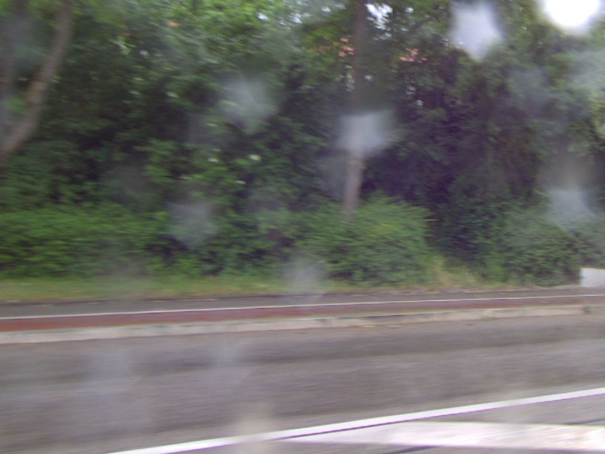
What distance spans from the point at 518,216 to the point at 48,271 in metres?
9.94

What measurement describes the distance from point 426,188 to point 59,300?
407 inches

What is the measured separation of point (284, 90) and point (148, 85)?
10.2 ft

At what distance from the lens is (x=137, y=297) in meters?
11.0

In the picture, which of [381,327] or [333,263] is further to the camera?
[333,263]

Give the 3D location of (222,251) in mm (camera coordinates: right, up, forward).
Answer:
(-1694, -499, 14046)

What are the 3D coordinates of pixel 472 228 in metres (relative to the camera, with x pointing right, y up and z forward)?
(4.19, -0.03, 15.24)

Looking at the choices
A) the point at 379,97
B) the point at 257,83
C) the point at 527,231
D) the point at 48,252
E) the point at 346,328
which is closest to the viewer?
the point at 346,328

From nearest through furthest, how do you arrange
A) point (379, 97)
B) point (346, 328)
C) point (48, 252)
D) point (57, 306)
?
point (346, 328) → point (57, 306) → point (48, 252) → point (379, 97)

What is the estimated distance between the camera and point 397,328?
866cm

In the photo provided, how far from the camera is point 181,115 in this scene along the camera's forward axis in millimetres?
15822

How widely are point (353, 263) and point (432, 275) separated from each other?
1.74 metres

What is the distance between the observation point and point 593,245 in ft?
46.9

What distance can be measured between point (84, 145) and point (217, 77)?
15.3 feet

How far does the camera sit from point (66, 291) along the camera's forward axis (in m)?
11.1

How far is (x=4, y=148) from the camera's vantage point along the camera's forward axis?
11.4 metres

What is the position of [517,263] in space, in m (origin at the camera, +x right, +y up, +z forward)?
(4.88, -0.80, 13.99)

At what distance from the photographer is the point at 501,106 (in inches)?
594

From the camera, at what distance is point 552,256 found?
13831mm

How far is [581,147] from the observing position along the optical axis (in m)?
13.3

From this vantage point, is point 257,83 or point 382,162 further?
point 382,162

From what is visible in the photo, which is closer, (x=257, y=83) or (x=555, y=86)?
(x=555, y=86)

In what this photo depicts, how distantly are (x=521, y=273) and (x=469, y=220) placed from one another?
230 cm
